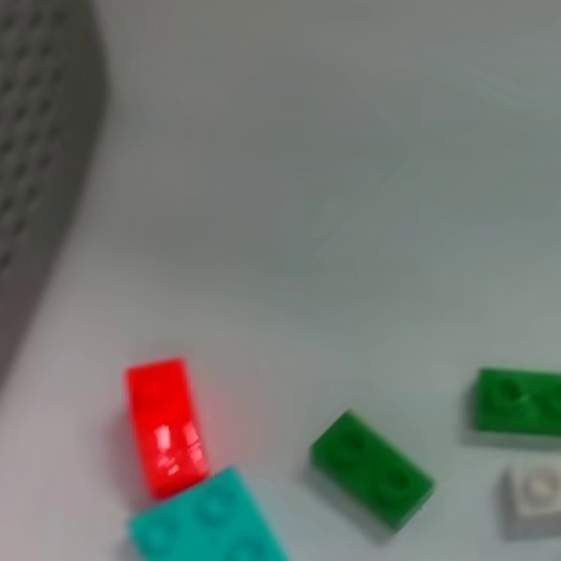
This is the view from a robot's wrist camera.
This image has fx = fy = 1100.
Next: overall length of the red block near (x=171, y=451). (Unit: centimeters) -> 3.4 centimeters
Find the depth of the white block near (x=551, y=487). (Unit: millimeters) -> 287 millimeters
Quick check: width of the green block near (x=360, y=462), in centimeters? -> 1.7 centimeters
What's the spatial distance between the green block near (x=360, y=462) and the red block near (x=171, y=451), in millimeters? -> 48 millimeters
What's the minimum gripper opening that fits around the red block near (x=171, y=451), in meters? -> 0.015 meters
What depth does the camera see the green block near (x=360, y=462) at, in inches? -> 11.4 inches
